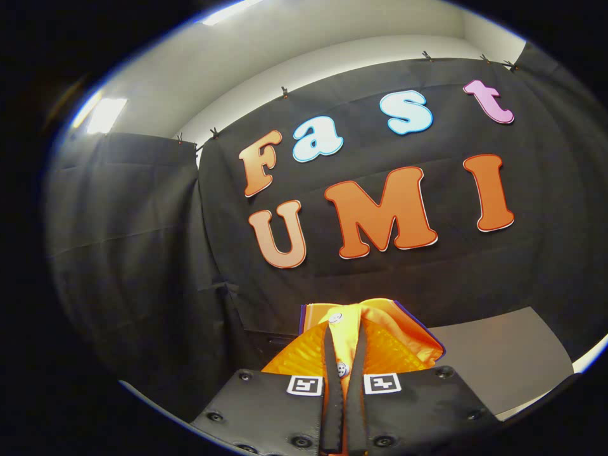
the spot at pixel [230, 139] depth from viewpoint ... 1218 millimeters
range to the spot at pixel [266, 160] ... 1030 millimeters
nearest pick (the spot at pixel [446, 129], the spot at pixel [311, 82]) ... the spot at pixel [446, 129]
